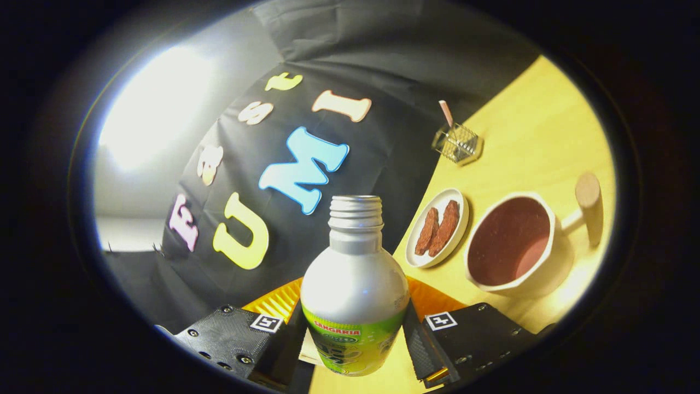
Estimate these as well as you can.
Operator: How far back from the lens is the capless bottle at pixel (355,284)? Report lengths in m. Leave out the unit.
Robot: 0.080
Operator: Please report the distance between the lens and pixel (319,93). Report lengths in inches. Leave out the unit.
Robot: 30.2
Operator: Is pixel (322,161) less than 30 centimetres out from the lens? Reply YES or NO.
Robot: NO.
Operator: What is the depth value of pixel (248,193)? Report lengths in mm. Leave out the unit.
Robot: 669
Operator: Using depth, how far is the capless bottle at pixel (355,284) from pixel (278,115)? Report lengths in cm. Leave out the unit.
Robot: 95.7
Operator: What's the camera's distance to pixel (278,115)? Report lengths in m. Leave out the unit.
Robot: 0.750
